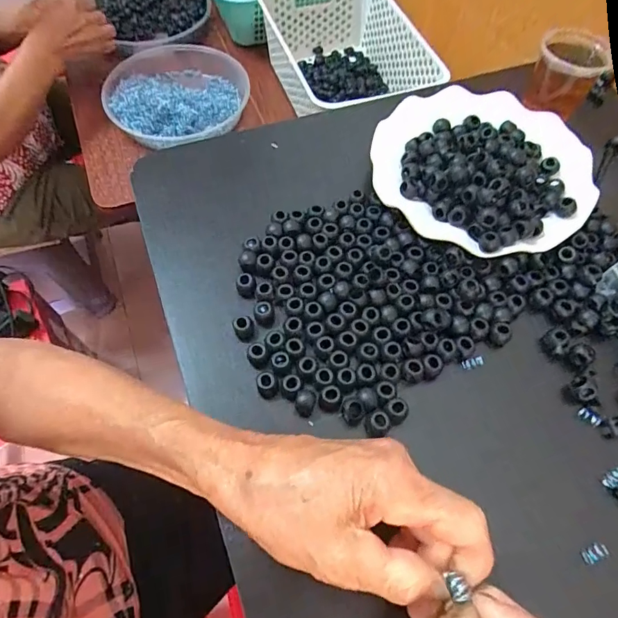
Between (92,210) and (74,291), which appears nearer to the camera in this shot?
(92,210)

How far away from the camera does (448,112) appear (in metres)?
0.40

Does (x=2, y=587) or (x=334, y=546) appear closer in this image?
(x=334, y=546)

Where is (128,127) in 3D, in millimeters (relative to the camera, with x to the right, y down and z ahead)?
(-281, -282, 692)

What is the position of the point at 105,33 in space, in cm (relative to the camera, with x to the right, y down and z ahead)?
(-31.8, -43.1, 69.6)

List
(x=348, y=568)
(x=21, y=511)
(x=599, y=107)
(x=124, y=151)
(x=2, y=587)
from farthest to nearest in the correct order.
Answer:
(x=124, y=151) → (x=599, y=107) → (x=21, y=511) → (x=2, y=587) → (x=348, y=568)

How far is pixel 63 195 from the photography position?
0.81m

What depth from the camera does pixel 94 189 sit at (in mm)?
668

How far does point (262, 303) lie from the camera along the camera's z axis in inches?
12.62

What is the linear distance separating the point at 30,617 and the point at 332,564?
0.19 meters

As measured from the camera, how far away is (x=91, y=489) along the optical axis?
1.279 ft

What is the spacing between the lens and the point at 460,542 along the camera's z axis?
0.645 feet

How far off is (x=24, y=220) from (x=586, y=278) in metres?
0.90

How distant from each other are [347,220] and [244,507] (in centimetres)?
23.2

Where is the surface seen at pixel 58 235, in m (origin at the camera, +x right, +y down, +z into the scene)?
(-0.493, -0.144, 0.876)

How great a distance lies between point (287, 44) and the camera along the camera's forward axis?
31.01 inches

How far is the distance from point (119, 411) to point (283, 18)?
735 millimetres

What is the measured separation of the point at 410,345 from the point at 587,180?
21.4cm

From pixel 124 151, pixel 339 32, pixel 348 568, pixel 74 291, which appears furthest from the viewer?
pixel 74 291

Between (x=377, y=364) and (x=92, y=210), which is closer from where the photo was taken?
(x=377, y=364)

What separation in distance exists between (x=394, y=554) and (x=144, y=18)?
1022 mm

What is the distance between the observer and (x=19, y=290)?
0.81m

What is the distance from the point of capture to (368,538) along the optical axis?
0.20 metres
